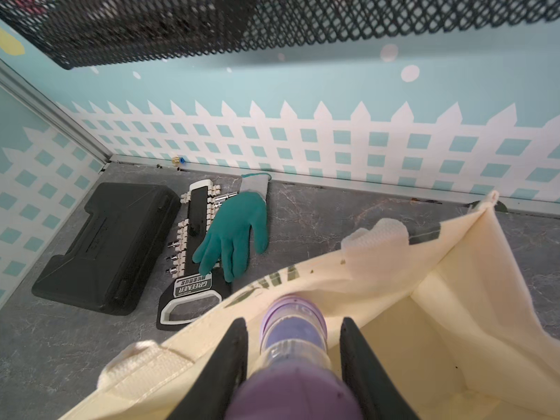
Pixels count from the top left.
**Question:** Of pixel <110, 163> and pixel <348, 138>, which sits deeper in the scene?
a) pixel <348, 138>
b) pixel <110, 163>
**Answer:** b)

**Question:** Of pixel <79, 130> and pixel <370, 197>, which sits deeper in the scene?
a) pixel <370, 197>
b) pixel <79, 130>
**Answer:** b)

**Question:** Of pixel <252, 160> and pixel <265, 216>, which sits deeper in the scene?
a) pixel <252, 160>
b) pixel <265, 216>
**Answer:** a)

